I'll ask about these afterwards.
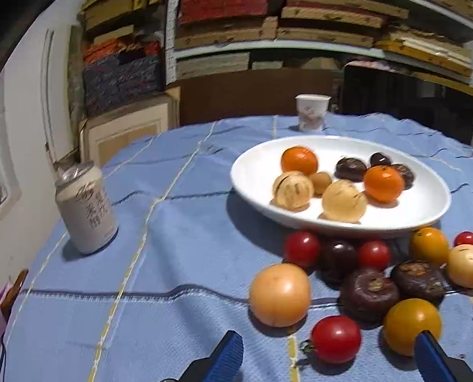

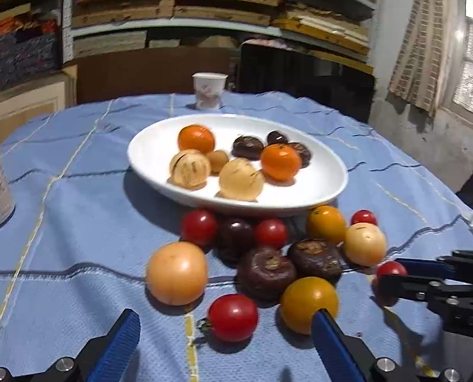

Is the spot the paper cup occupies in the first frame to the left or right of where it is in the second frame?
right
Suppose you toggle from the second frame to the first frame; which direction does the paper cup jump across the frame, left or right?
right
